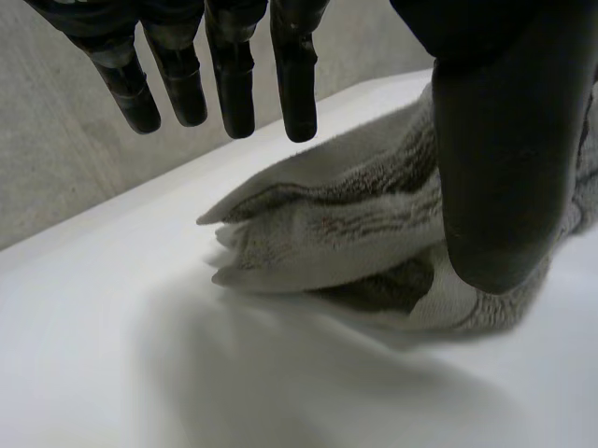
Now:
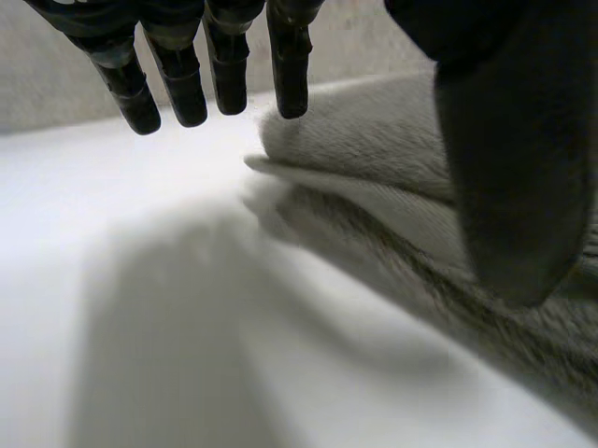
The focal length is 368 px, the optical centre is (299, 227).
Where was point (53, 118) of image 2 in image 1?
[12, 234]
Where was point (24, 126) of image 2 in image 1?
out of view
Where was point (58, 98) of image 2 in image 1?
[12, 214]
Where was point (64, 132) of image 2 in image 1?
[26, 245]
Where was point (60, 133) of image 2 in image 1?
[22, 249]
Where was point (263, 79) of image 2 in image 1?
[210, 138]
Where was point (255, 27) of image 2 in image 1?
hidden
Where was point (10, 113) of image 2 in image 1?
out of view
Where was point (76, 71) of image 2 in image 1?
[23, 183]
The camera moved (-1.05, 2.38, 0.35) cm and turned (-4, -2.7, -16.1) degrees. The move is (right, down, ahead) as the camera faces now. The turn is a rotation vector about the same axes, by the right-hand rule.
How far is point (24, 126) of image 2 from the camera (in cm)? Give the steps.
Same point in image 1: out of view, so can't triangulate
Depth: about 54.0 cm
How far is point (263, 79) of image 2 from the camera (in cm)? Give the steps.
Same point in image 1: (210, 138)
Lens distortion: small
Corrected for the turn = (210, 138) rotated by (4, 2.7, 16.1) degrees = (258, 92)
Disparity in y = 92 - 79 = 13 px
Pixels from centre = 92 - 227 = -135 px
Depth = (focal length * move down - pixels from centre * move ahead) / disparity = (368 * 2.38 - (-135) * 0.35) / 13 = (875.84 - (-47.25)) / 13 = 923.09 / 13 = 71.0 cm
